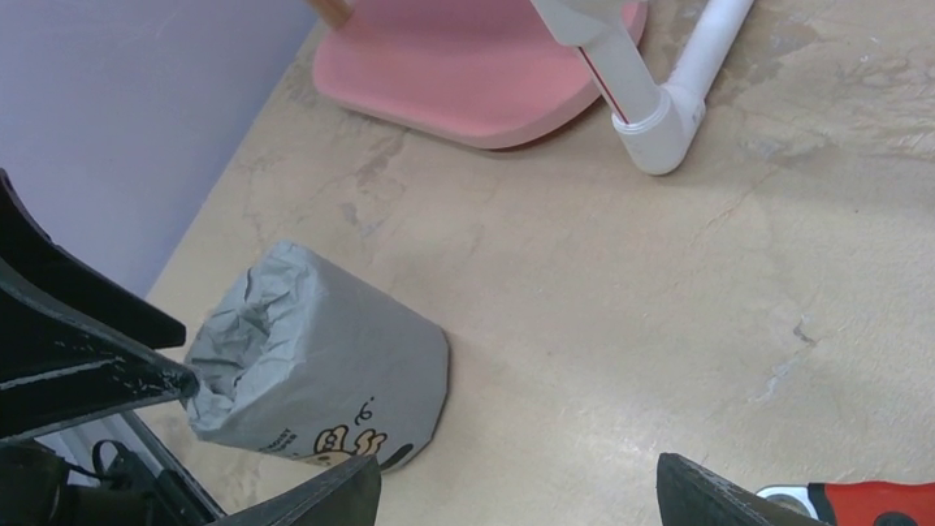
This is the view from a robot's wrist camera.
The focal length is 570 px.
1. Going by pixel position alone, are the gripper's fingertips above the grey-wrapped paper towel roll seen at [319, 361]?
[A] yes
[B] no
[B] no
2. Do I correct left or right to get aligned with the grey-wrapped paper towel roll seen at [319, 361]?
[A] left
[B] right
[A] left
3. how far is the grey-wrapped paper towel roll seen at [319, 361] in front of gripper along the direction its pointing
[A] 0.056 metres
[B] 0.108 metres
[B] 0.108 metres
